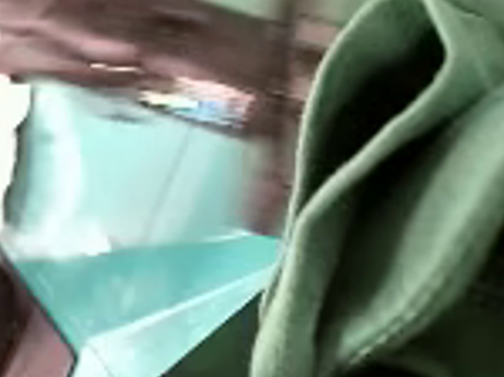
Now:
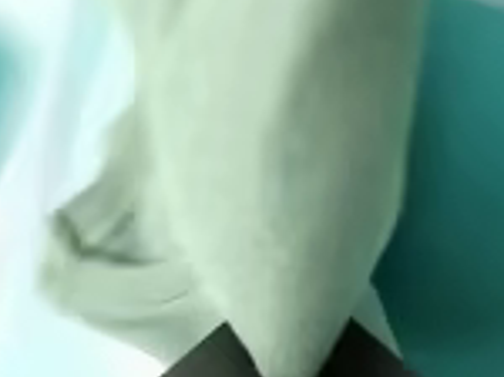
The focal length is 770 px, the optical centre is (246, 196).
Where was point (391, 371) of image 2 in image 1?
on the gripper
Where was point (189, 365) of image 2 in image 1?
on the gripper
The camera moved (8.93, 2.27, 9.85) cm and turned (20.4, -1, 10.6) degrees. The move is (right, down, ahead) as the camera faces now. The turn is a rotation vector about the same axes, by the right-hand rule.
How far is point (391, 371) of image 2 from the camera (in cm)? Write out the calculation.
Same point in image 1: it moves with the camera, so can't triangulate
Estimated depth ≈ 12.4 cm
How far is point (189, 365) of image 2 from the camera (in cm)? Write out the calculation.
Same point in image 1: it moves with the camera, so can't triangulate
Estimated depth ≈ 12.7 cm
